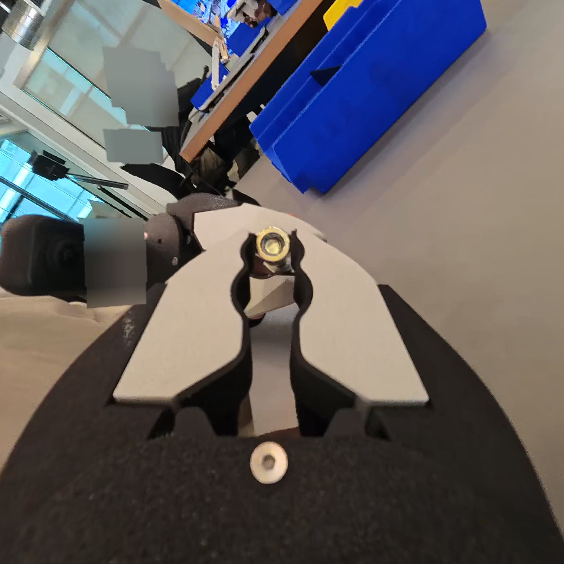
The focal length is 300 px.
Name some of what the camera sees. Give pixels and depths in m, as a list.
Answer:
- blue bin (371, 100): 0.339 m

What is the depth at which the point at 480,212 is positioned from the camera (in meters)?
0.225

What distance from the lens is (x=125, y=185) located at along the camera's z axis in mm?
1778

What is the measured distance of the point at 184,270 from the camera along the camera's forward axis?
0.323 feet

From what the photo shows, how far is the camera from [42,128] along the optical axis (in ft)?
12.870

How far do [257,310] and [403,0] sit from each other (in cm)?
35.3

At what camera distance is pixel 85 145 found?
4320 mm

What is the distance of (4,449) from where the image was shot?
0.244 meters

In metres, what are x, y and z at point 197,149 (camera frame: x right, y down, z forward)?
(-0.213, -0.335, 0.710)

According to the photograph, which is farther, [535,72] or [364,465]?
[535,72]

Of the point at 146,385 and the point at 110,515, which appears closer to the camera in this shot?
the point at 110,515

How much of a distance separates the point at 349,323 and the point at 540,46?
0.362 metres

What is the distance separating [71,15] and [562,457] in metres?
5.726

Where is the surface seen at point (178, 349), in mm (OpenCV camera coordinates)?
(-26, 16, 74)

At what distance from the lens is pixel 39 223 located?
5.98 inches

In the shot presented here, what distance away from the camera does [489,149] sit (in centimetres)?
24.8

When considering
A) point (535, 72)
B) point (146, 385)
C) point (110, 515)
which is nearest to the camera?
point (110, 515)

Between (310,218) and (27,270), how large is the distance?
0.312 metres
